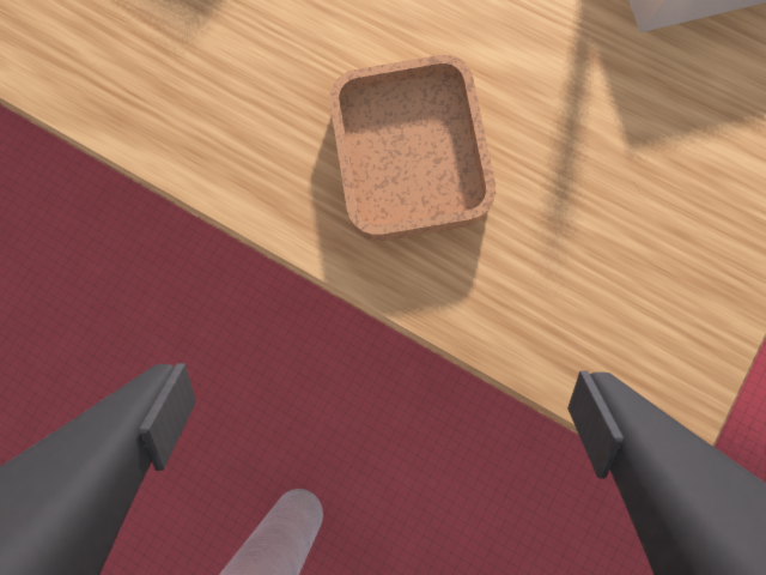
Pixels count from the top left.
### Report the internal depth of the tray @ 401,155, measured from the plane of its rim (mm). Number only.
8

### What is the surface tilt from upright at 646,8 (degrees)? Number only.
0

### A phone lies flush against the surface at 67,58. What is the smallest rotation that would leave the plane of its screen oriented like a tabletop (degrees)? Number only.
0

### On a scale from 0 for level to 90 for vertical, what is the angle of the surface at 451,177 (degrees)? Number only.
0

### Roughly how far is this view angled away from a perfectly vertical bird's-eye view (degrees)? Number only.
8

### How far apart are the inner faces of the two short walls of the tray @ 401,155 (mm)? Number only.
66

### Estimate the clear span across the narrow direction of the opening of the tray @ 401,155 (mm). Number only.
55

